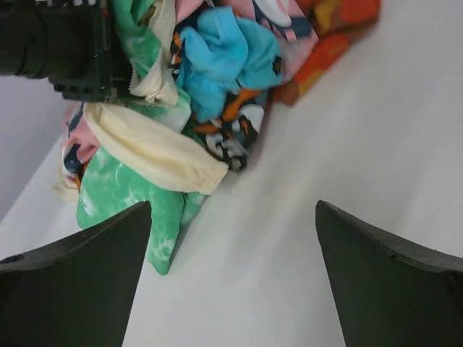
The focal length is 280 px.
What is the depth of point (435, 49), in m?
0.30
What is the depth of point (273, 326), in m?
0.26
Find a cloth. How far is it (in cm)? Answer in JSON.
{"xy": [232, 53], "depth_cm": 30.0}
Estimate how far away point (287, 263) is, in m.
0.28
